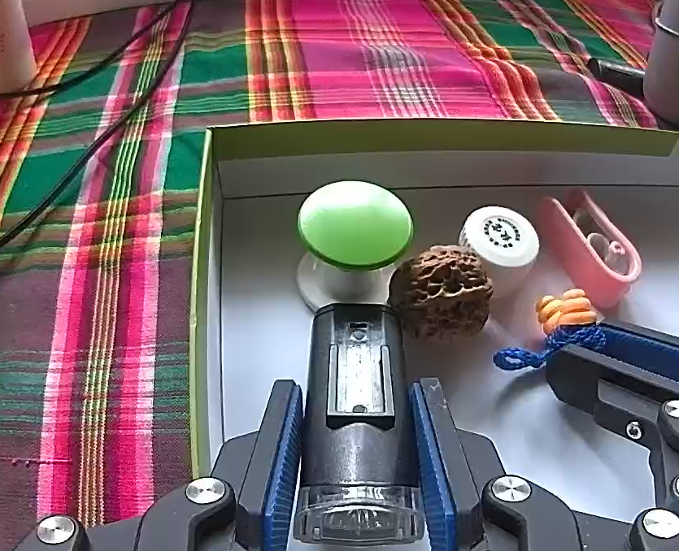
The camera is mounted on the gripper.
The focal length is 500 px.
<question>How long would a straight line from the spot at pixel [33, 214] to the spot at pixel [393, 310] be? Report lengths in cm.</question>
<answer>15</answer>
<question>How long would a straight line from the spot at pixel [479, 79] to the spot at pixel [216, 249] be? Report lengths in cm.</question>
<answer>17</answer>
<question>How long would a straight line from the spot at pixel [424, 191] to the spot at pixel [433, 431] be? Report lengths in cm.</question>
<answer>12</answer>
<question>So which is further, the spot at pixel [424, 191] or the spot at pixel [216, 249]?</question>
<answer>spot at pixel [424, 191]</answer>
